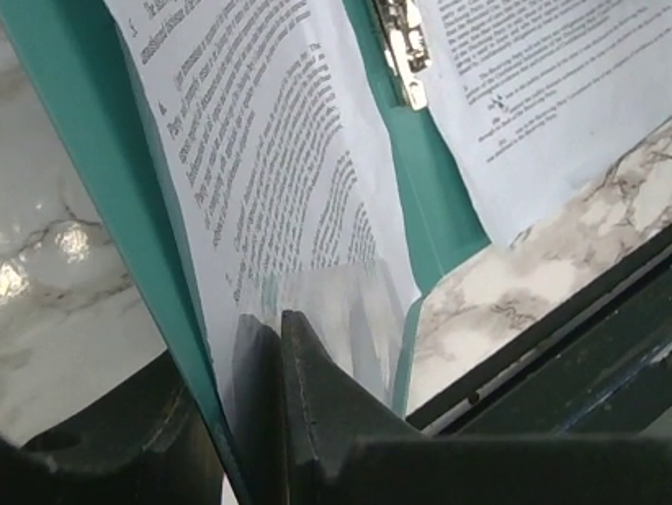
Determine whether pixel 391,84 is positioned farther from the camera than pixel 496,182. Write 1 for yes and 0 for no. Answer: 0
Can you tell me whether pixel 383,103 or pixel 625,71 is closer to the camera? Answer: pixel 383,103
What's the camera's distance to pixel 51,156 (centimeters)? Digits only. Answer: 25.2
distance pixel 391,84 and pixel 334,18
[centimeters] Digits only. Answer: 5.2
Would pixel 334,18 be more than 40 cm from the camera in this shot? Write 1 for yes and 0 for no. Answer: 0
